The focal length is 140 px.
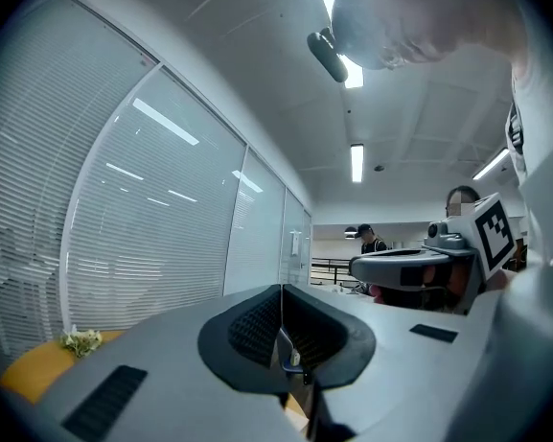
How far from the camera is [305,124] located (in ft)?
8.154

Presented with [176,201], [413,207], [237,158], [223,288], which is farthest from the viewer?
[413,207]

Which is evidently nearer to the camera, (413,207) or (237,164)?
(237,164)

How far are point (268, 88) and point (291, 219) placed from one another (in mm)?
2292

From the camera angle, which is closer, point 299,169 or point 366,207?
point 299,169

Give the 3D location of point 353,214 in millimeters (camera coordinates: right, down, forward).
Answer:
(2283, -190, 4001)

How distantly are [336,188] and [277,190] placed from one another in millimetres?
2888

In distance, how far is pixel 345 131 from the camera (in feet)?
8.337

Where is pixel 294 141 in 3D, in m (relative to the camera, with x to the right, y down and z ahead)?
(0.403, -1.783, 2.966)

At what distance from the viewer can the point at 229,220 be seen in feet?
4.275

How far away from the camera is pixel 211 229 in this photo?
111.9cm

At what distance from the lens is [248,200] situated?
1551 millimetres

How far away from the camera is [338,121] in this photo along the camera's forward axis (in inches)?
91.31

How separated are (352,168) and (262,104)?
1.968 metres

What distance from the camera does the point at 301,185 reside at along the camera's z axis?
3.321 meters

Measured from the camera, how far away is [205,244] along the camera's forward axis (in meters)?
1.066

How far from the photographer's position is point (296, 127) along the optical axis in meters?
2.590

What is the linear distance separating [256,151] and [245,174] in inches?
15.12

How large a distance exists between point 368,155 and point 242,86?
334.1 centimetres

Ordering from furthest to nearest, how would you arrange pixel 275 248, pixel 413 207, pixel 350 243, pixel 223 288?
pixel 350 243
pixel 413 207
pixel 275 248
pixel 223 288

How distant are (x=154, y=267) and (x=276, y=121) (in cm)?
260.7

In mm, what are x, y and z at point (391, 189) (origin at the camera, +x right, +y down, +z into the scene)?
(3463, -935, 3607)

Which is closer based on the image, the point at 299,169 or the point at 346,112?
the point at 346,112
